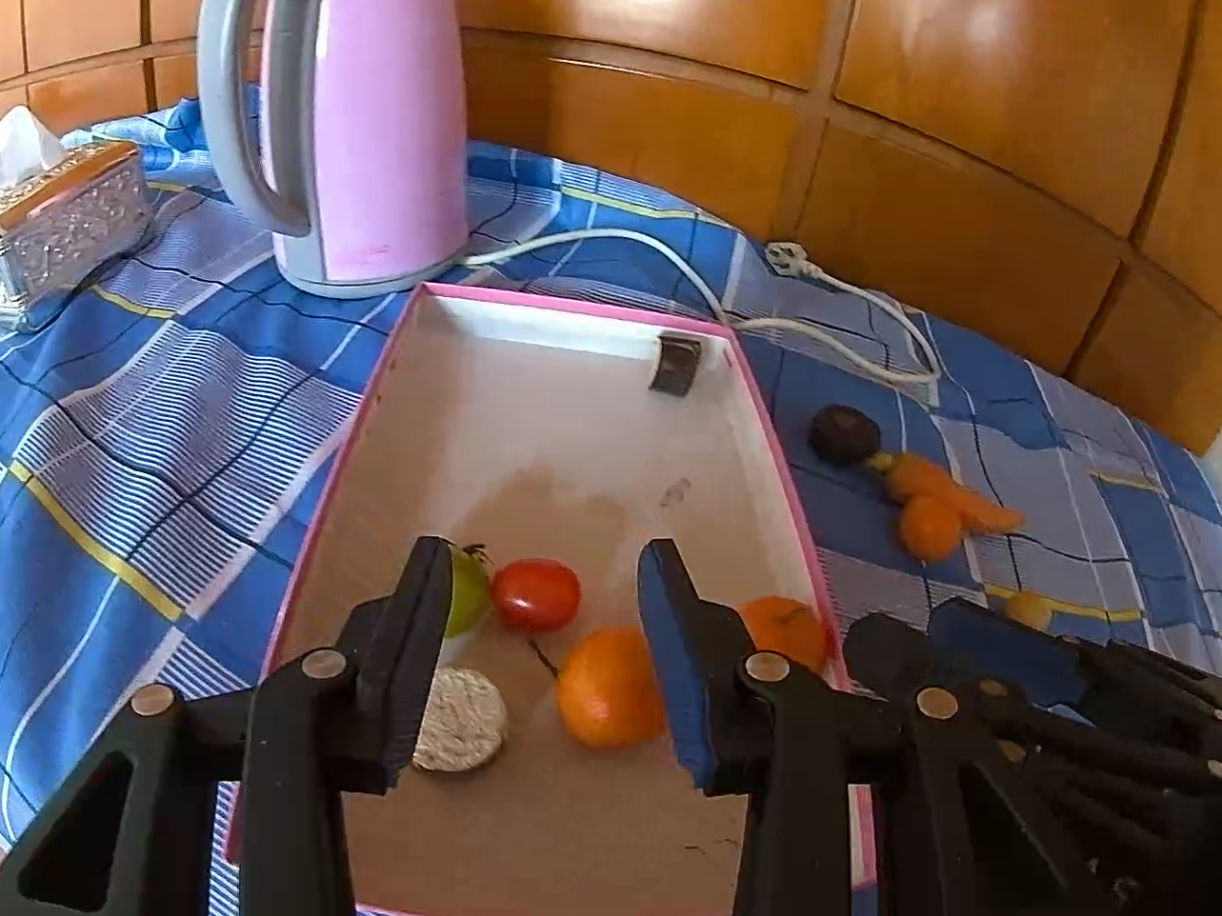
Scanning the photo from top to bottom, which of the red tomato near (533, 597) or the pink kettle would you reach last?

the red tomato

Would the red tomato near (533, 597) need a longer hook than the pink kettle to pull it in to the camera?

no

Relative to the pink kettle, is steering to the right a move away from or toward it?

away from

